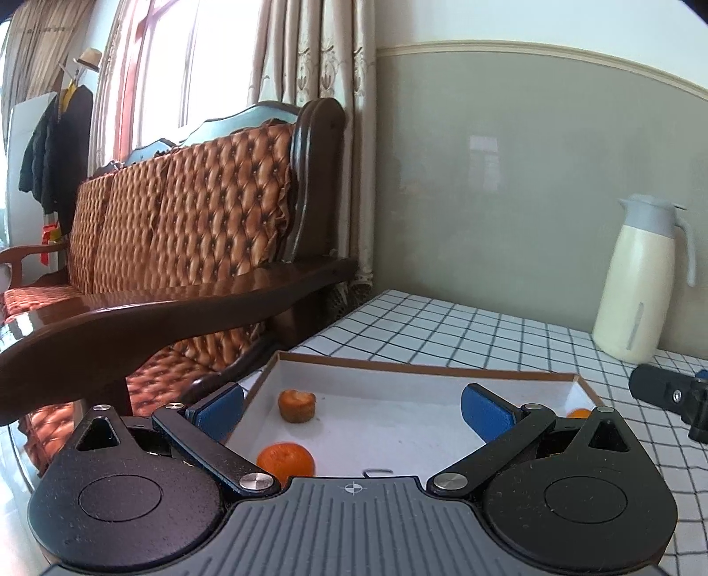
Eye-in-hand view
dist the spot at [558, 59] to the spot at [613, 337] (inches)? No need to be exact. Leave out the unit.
21
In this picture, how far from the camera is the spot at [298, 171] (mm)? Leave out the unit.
570
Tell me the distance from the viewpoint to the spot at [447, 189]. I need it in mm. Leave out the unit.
619
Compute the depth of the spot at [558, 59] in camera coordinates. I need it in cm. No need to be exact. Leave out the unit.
42
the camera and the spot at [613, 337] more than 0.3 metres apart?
yep
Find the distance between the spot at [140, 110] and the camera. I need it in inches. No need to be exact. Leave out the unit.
50
